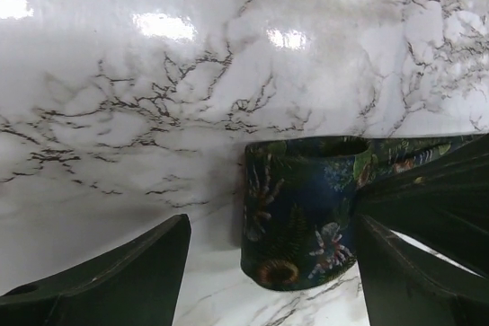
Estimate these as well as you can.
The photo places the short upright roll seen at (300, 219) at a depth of 15 cm.
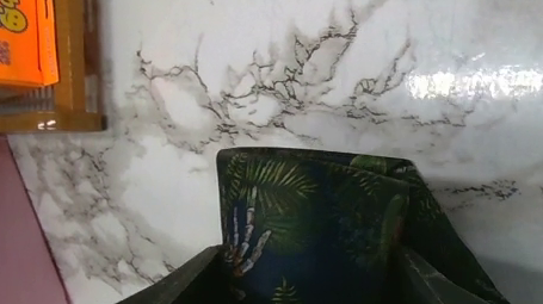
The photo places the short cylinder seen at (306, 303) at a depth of 12 cm.
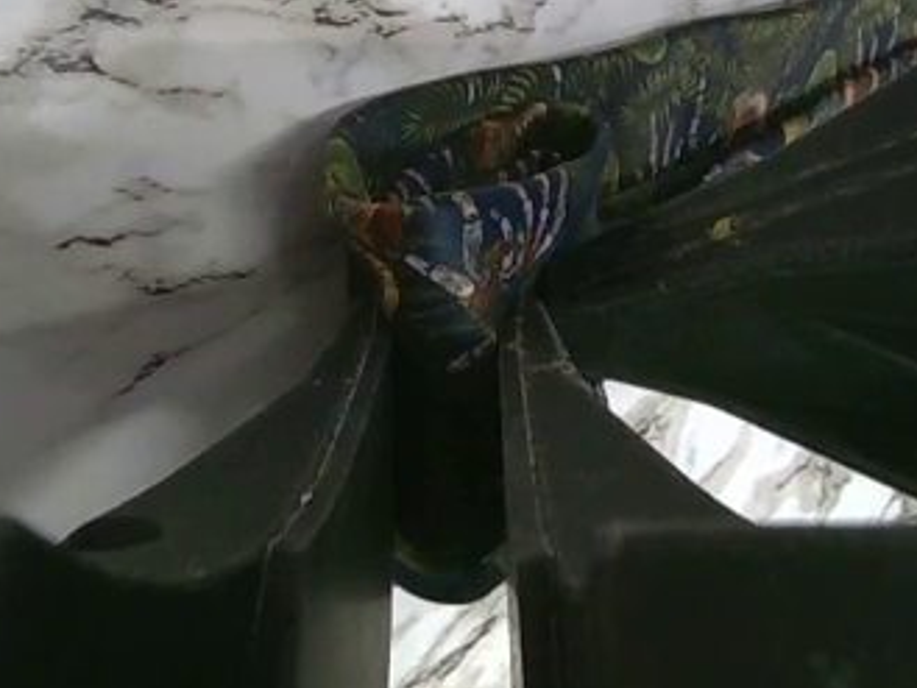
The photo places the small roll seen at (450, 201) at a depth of 12 cm.
